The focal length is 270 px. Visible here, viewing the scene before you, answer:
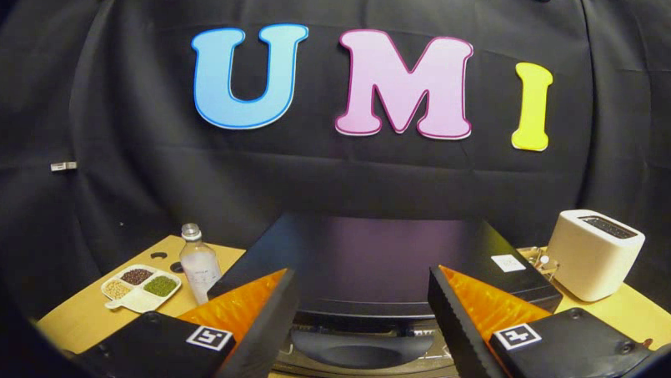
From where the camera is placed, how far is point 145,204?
66.7 cm

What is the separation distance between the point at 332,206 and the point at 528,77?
0.709 meters

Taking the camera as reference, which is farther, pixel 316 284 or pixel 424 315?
pixel 316 284

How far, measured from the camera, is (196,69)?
594 mm

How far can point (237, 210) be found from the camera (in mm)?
700

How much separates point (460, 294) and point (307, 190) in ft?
1.943

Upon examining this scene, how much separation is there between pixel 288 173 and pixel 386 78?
0.361 m

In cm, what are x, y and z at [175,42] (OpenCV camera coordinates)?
(-47.3, -45.1, 56.6)

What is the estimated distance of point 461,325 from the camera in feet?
0.281

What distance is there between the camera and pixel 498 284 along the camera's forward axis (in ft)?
0.695

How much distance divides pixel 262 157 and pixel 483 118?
589mm

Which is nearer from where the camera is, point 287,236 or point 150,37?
point 287,236

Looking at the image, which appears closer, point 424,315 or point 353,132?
point 424,315

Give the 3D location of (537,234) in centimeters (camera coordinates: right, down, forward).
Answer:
(65.2, 19.7, 71.1)

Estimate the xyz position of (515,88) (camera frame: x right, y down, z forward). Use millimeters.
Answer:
(504, -313, 597)

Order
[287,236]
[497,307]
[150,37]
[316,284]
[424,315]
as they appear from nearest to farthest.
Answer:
[497,307] < [424,315] < [316,284] < [287,236] < [150,37]

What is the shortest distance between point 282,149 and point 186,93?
32.7 centimetres

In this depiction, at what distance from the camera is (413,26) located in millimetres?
561

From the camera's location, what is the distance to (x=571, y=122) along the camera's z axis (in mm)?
616

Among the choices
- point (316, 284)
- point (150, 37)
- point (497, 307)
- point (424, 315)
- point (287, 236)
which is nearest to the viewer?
point (497, 307)

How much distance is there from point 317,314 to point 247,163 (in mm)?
549

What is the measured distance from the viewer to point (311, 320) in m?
0.196

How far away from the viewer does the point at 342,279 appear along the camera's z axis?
0.240 metres
